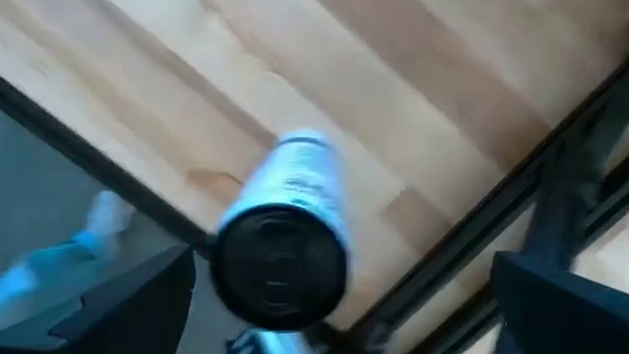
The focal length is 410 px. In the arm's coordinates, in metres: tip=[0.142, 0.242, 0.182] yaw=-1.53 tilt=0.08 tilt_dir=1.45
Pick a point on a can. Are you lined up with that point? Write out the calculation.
Can: pixel (283, 244)
Going straight down, the gripper lands at: (350, 131)
Gap right in the image ~ -0.025 m
Gap up in the image ~ -0.014 m
Image right, in the arm's axes = (cos(yaw), sin(yaw)) = (cos(-1.53), sin(-1.53)) = (0.041, -0.999)
Image up, in the arm's axes = (-sin(yaw), cos(yaw)) = (0.999, 0.041)
Move = gap right * image right + gap up * image up = -0.025 * (0.041, -0.999) + (-0.014) * (0.999, 0.041) = (-0.015, 0.024) m
Target = tip + move = (0.142, 0.242) + (-0.015, 0.024) = (0.127, 0.266) m
Length of the move = sqrt((-0.015)**2 + 0.024**2) = 0.028 m
Lined up (within 0.02 m)? 0.028 >= 0.02, so no
